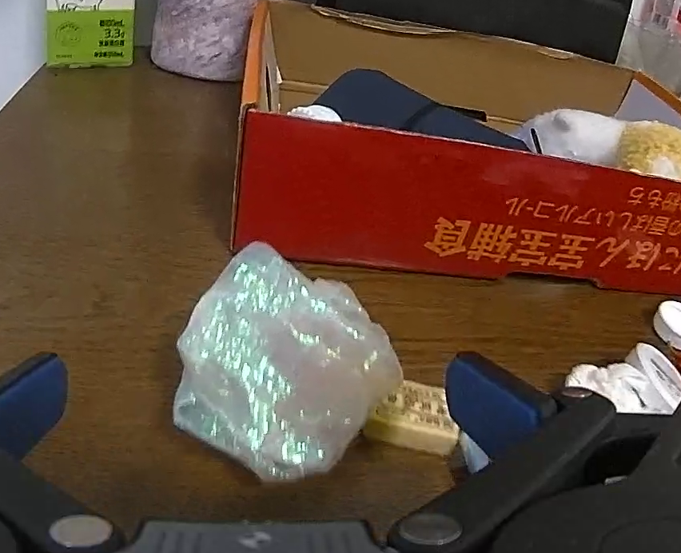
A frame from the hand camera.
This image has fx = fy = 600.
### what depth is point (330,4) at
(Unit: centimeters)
42.7 centimeters

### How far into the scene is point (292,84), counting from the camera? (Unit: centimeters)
44.2 centimeters

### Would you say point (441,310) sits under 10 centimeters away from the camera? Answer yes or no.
no

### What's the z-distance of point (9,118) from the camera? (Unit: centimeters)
34.0 centimeters

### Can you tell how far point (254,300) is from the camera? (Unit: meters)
0.161 meters

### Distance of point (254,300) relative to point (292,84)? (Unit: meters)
0.321 meters

